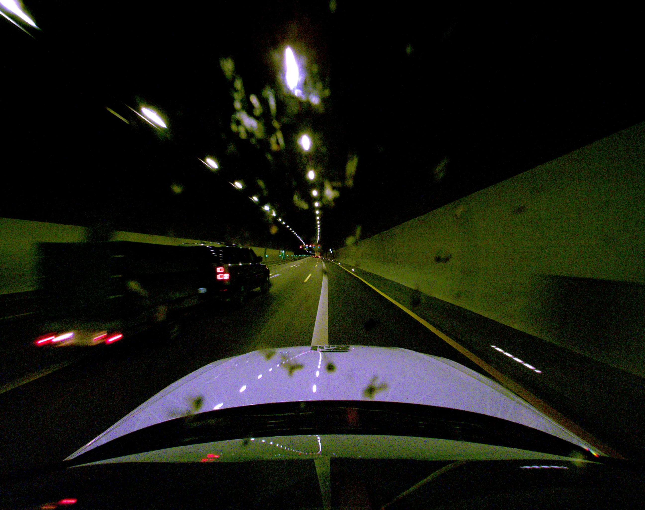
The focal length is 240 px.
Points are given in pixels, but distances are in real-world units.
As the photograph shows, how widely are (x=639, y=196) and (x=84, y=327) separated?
6969 mm

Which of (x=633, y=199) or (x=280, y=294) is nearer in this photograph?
(x=633, y=199)

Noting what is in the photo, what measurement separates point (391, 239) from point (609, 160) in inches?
443

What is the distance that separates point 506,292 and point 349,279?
9.90m

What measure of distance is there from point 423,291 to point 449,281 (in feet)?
5.28

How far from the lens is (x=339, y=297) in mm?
8544

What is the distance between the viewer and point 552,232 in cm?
419

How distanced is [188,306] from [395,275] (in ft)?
34.6

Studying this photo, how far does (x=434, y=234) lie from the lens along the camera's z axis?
8764mm

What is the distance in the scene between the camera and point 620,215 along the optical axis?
3.20 meters

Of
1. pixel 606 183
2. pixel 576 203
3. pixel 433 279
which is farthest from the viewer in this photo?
pixel 433 279

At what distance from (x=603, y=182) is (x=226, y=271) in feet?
23.2

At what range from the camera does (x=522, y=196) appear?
183 inches

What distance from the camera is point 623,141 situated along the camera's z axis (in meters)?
3.00

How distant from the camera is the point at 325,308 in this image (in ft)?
22.4

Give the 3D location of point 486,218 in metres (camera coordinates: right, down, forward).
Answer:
(3.86, -0.85, 5.86)

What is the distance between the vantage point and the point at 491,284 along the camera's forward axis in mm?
5748

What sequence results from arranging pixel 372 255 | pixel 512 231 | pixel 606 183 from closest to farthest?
pixel 606 183 < pixel 512 231 < pixel 372 255

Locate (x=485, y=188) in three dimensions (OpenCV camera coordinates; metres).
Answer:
(3.66, -1.48, 5.58)

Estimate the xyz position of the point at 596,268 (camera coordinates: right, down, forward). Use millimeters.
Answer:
(3934, 212, 3524)

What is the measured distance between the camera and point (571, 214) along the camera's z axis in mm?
3827

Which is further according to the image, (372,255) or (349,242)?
(349,242)
